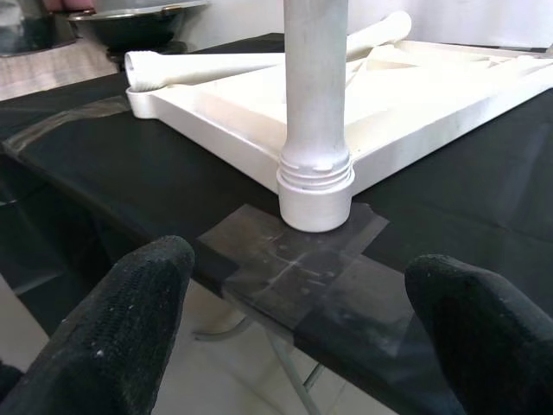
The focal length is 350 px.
1. distance the spot at (136, 330) and the spot at (162, 330)
[centimeters] Answer in a sentence.
A string stretched from the spot at (136, 330) to the spot at (162, 330) would measure 1.3 cm.
2. dist the spot at (493, 234) to the spot at (422, 249)? [centimeters] Answer in a sentence.
The estimated distance from the spot at (422, 249) to the spot at (493, 234) is 5.6 cm.
3. Need the closer of the spot at (136, 330) and the spot at (422, 249) to the camera. Answer in a sentence.
Checking the spot at (136, 330) against the spot at (422, 249), the one with less depth is the spot at (136, 330).
